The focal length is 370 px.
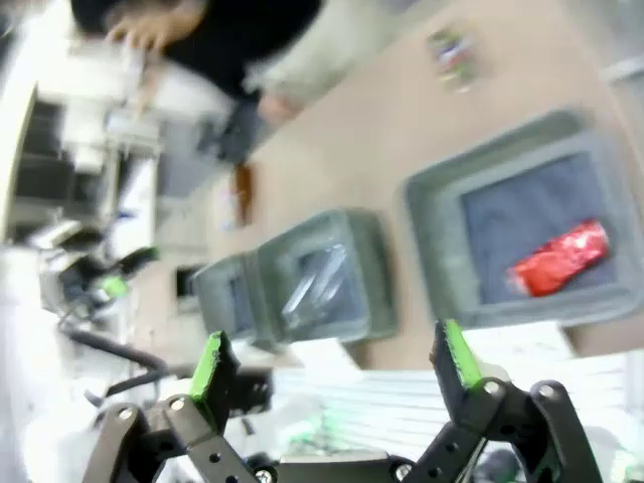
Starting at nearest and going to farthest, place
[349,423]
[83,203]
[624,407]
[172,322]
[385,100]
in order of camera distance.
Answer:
[624,407], [385,100], [349,423], [172,322], [83,203]

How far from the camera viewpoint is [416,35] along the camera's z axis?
60.9cm

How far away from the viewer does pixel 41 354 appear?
382.9 cm

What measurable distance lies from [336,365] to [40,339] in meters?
5.29

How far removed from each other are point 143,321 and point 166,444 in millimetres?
2525

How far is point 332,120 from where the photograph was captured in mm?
762

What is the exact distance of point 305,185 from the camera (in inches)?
32.06

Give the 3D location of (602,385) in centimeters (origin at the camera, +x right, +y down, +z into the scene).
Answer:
(35.0, 17.5, 34.6)

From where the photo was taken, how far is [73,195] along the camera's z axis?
449.7 centimetres

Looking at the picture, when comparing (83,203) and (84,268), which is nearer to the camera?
(84,268)

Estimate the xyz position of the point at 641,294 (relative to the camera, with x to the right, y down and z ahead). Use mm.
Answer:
(371, 54, 312)

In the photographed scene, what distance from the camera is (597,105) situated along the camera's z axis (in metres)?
0.36

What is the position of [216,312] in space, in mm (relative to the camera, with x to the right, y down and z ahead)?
(-319, 187, 1019)

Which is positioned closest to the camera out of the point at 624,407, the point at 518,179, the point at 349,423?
the point at 624,407

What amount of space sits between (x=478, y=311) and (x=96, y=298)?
0.56 meters

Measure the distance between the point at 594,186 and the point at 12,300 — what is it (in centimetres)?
594.5

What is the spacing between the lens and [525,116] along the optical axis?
45.0 centimetres

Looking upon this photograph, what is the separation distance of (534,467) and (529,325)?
1.079 feet

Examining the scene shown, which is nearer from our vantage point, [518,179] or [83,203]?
[518,179]

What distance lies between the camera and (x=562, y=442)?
6.7 centimetres

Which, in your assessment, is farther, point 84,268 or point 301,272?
point 301,272

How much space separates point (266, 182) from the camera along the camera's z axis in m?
0.94
